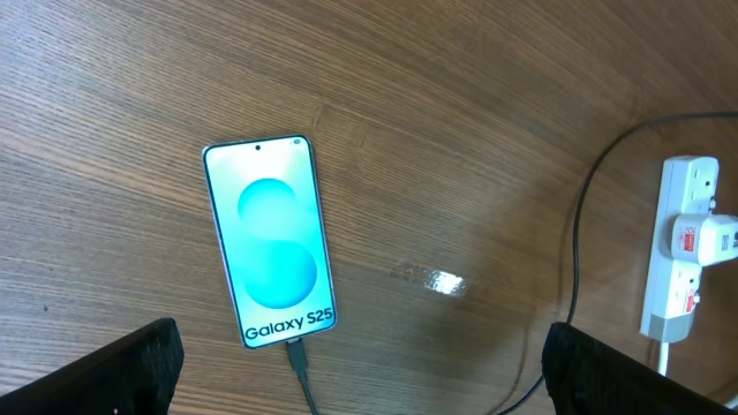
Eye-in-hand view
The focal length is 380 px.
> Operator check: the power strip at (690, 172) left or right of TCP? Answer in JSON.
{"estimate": "right"}
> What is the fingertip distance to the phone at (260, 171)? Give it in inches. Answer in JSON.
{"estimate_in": 7.0}
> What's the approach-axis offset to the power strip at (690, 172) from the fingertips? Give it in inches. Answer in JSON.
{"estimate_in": 11.3}
